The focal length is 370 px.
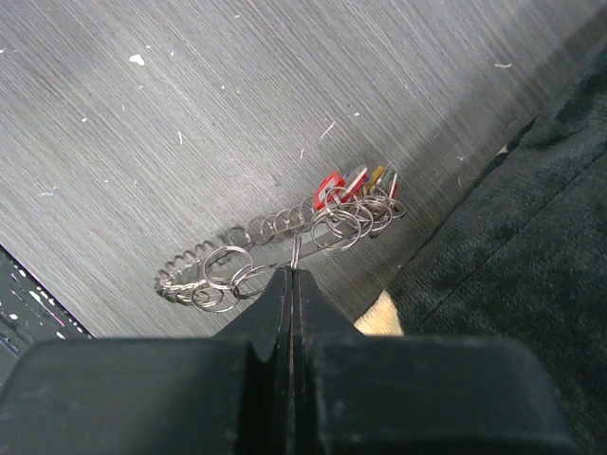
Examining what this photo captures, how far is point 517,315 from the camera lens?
6.15 inches

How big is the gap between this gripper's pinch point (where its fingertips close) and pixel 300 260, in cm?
15.3

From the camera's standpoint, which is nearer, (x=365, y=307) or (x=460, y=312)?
(x=460, y=312)

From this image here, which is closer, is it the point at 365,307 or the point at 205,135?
the point at 205,135

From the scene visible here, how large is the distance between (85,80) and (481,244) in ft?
0.977

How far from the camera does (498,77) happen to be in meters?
0.273

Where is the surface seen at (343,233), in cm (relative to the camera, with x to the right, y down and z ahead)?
(3.6, 0.1, 29.5)

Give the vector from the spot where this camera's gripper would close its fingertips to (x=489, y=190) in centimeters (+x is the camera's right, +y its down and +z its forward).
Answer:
(10.1, -3.9, 4.2)

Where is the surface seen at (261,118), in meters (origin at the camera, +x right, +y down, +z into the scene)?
(-0.028, -0.086, 0.284)

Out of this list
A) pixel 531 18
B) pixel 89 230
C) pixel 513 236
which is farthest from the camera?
pixel 89 230

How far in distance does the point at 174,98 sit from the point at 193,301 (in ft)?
0.538

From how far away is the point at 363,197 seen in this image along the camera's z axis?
28.6 centimetres

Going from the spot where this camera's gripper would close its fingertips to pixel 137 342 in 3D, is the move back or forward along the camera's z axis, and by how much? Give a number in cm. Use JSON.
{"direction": "back", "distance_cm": 11.4}

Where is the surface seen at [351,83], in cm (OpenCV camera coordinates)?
(4.0, -11.1, 27.7)

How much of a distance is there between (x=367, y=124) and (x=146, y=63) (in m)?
0.173

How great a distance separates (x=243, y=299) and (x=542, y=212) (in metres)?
0.225

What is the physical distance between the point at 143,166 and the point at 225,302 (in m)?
0.129

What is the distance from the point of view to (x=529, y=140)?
19.2 centimetres

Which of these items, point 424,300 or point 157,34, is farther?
point 157,34

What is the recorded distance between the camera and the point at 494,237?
0.176 metres

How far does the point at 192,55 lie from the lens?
0.277m

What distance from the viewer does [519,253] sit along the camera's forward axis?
0.165 metres

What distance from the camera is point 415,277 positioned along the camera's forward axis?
20.0 cm

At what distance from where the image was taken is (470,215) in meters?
0.192

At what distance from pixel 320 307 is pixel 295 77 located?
224mm

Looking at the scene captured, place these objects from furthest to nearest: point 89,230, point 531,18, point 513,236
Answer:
point 89,230
point 531,18
point 513,236

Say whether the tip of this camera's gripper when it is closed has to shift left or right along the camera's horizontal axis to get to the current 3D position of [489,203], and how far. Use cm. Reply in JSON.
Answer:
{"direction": "right", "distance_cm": 9.9}
